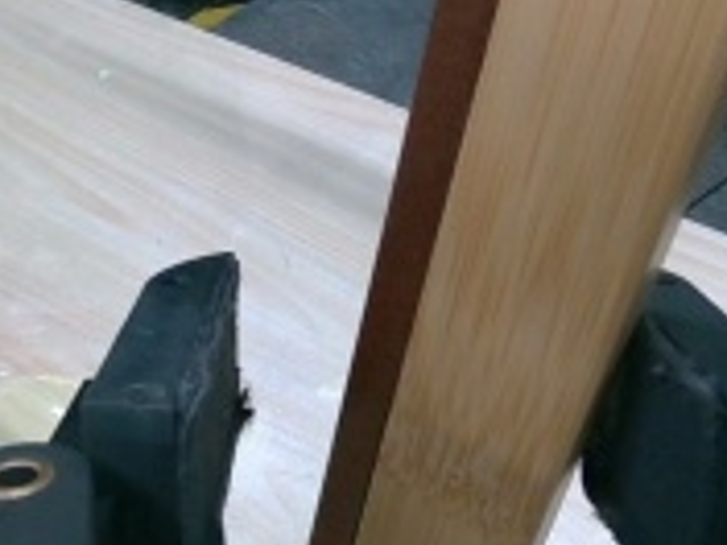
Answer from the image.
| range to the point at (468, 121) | 73 mm |
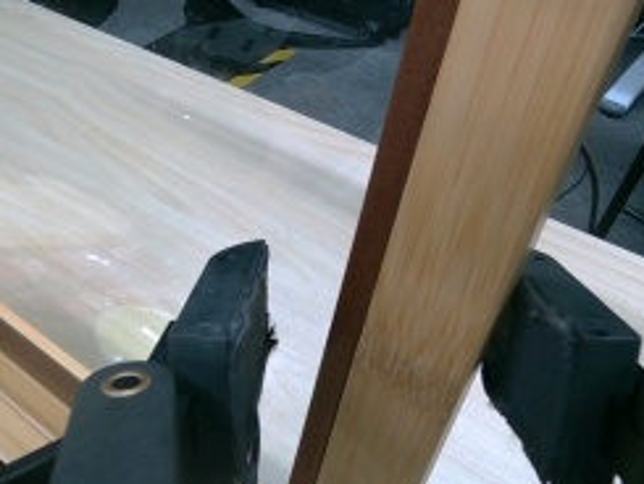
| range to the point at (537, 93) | 65 mm |
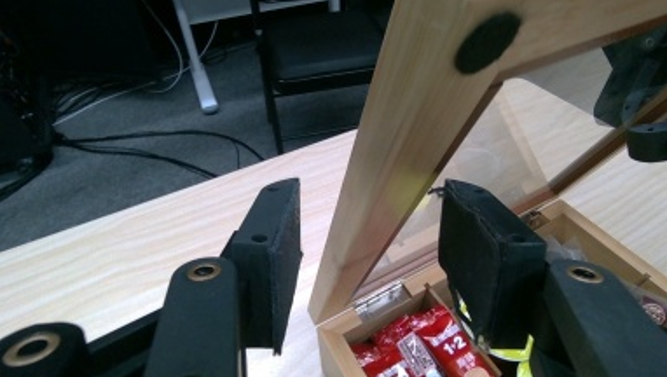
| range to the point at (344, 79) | 1107 mm |
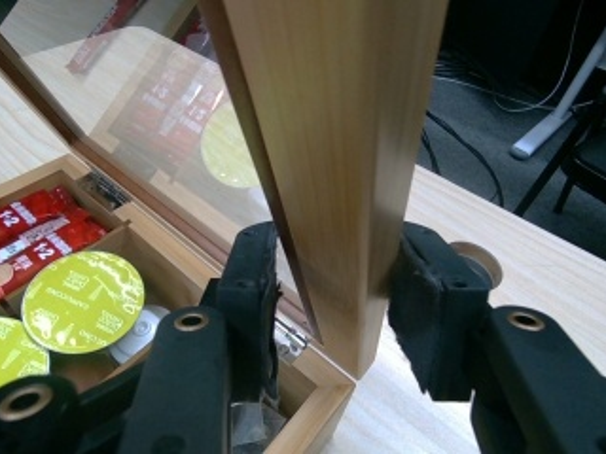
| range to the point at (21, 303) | 193 mm |
